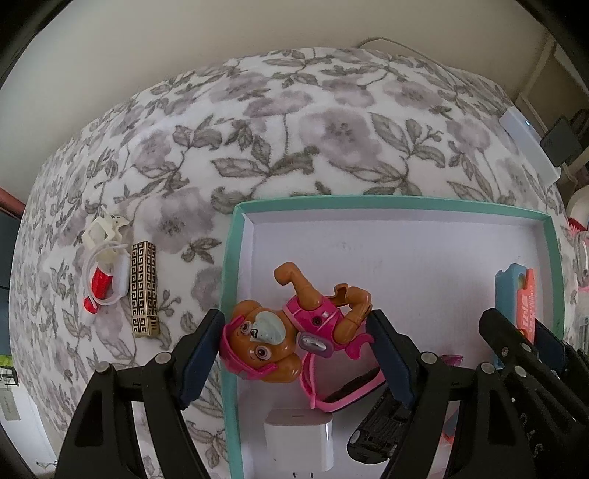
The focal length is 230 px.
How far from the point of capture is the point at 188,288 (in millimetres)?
164

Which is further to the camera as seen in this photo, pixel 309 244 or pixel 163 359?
pixel 309 244

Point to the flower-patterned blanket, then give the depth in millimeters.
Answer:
(295, 140), 184 millimeters

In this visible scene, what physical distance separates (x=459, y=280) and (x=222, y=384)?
178mm

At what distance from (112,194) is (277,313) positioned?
9.94 inches

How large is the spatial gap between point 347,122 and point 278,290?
0.160 meters

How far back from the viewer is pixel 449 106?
18.1cm

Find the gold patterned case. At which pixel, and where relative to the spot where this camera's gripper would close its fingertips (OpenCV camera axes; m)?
(144,287), offset (-0.120, -0.007, 0.023)

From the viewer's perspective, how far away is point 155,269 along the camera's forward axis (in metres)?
0.171

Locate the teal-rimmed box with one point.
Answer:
(552, 265)

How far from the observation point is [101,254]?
155mm

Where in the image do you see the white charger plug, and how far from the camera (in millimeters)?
(298, 439), 99 millimeters

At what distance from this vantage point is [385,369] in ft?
0.265

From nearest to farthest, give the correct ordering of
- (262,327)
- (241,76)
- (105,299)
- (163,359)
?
(163,359), (262,327), (105,299), (241,76)

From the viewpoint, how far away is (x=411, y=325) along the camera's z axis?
0.134 meters

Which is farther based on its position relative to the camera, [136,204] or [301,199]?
[136,204]

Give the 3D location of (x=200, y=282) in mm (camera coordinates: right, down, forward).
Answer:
(-72, 23, 164)

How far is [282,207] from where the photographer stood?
0.145 m

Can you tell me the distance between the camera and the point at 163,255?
0.174m

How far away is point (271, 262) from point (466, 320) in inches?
6.10

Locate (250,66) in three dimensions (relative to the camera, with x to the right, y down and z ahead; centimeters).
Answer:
(-6.0, -26.1, 23.4)
